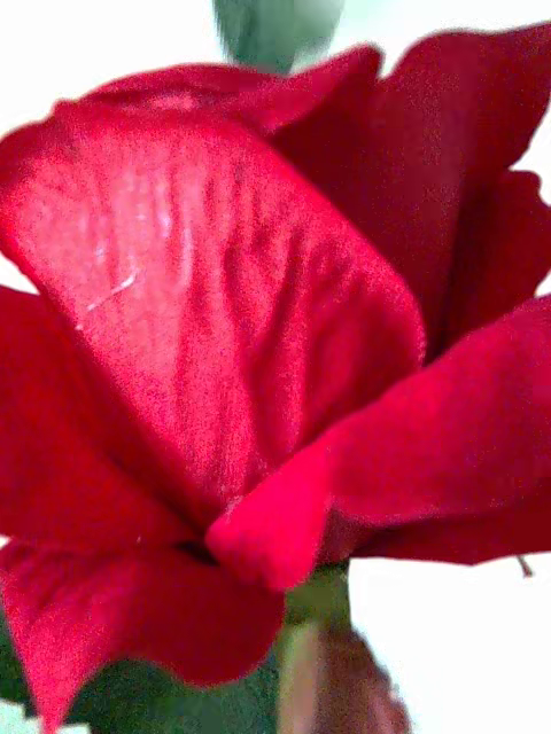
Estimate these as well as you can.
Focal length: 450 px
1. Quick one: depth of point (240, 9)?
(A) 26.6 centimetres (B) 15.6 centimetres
(B) 15.6 centimetres
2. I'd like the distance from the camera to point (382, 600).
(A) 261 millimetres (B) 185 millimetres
(B) 185 millimetres
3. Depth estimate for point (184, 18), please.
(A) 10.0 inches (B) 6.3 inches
(B) 6.3 inches
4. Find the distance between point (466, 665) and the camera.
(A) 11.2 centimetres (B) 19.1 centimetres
(B) 19.1 centimetres
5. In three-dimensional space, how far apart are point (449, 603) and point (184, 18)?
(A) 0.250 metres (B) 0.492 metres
(A) 0.250 metres
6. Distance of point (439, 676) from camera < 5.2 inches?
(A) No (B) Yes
(A) No
